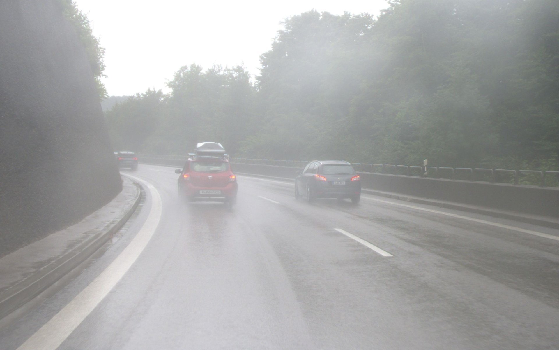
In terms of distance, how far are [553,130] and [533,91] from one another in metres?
3.24

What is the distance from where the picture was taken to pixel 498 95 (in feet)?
203

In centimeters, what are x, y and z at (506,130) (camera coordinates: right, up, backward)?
(1225, 216, -5346)

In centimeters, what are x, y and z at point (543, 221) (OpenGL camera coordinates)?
(629, -118, -2360)

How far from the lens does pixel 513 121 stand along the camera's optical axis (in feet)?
176

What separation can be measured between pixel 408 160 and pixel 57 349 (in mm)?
51415

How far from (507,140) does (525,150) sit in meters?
1.54

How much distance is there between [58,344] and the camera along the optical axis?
27.1 feet

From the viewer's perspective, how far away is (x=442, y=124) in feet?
168

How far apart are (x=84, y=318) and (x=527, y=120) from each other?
151ft

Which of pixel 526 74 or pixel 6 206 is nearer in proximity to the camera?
pixel 6 206

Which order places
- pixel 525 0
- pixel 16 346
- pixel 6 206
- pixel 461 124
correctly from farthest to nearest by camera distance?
1. pixel 525 0
2. pixel 461 124
3. pixel 6 206
4. pixel 16 346

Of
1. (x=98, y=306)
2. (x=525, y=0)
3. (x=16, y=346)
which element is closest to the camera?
(x=16, y=346)

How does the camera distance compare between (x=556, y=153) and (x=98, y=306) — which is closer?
(x=98, y=306)

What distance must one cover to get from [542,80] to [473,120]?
433cm

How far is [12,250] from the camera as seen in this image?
13102 mm

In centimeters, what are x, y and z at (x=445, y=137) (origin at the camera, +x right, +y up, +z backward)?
(838, 170, -4975)

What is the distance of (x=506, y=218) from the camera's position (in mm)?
26226

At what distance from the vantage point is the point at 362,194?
108 ft

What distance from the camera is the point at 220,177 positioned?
28.7 metres

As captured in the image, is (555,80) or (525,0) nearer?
(555,80)

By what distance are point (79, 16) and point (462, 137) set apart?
2185 cm

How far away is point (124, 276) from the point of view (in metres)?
12.7
